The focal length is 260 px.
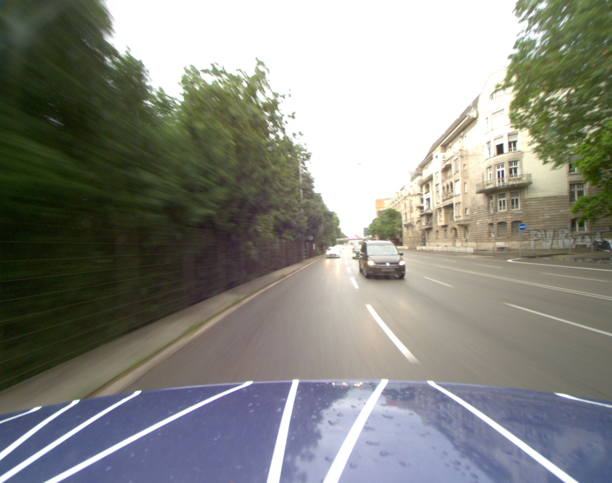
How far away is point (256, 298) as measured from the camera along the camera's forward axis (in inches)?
320

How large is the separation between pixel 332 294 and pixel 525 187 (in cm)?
3393

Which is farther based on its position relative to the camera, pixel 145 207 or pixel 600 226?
pixel 600 226

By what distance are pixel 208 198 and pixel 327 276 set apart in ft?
29.6

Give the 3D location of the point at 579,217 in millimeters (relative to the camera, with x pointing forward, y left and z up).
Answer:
(30275, -29939, 2643)

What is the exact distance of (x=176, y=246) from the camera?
19.9 feet

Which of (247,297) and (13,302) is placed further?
(247,297)

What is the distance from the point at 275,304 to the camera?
7569mm

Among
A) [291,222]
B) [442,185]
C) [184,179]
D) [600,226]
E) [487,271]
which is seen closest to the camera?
[184,179]

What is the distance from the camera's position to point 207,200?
5978 mm

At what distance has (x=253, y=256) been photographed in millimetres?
12098

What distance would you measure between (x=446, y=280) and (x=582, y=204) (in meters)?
25.7

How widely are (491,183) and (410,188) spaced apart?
131ft

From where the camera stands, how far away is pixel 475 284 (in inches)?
430

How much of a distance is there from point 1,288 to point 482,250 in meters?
43.1

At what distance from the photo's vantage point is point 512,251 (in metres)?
31.1

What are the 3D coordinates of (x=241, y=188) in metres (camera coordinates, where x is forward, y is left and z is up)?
(8.68, 2.17, 1.73)

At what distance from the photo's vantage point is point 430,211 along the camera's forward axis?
181 feet

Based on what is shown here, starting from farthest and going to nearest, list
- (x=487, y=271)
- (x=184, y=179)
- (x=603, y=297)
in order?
(x=487, y=271), (x=603, y=297), (x=184, y=179)

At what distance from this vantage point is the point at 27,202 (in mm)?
2585

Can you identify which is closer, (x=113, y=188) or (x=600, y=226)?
(x=113, y=188)

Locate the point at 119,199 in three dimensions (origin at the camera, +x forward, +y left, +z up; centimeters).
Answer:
(367, 267, 59)

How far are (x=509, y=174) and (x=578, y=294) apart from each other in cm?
2948
